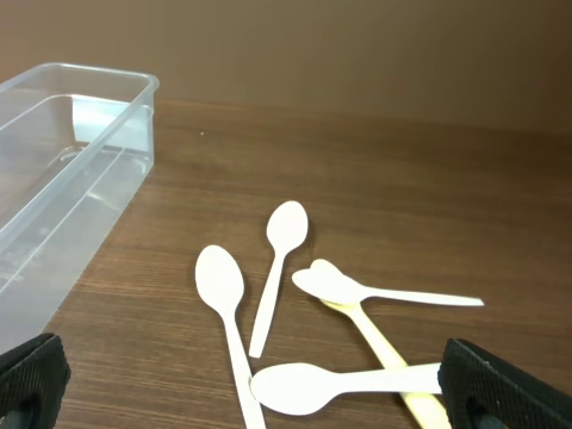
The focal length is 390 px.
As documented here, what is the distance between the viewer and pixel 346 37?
1.784 feet

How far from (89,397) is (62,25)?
1.653 ft

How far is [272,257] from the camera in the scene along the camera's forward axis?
34.8cm

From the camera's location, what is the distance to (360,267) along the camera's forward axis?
356 millimetres

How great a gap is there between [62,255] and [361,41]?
1.558ft

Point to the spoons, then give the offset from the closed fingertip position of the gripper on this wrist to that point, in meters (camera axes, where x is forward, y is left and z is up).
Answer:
[250, 399], offset (0.147, 0.014, -0.082)

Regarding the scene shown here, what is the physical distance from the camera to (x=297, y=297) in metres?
0.317

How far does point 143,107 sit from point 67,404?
255 millimetres

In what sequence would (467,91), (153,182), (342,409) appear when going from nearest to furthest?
(342,409)
(153,182)
(467,91)

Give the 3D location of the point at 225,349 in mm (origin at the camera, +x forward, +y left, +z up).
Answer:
(270, 43, -95)

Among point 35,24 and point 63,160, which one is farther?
point 35,24

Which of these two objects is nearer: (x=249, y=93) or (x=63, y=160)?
(x=63, y=160)

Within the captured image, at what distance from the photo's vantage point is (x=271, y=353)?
0.273 m

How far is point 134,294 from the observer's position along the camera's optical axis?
293mm

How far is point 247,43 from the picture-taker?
1.773ft

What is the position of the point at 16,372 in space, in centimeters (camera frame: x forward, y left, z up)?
(7.1, 5.3, -3.1)

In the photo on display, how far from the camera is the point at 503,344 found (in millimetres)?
312

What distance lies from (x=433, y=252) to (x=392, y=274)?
60mm
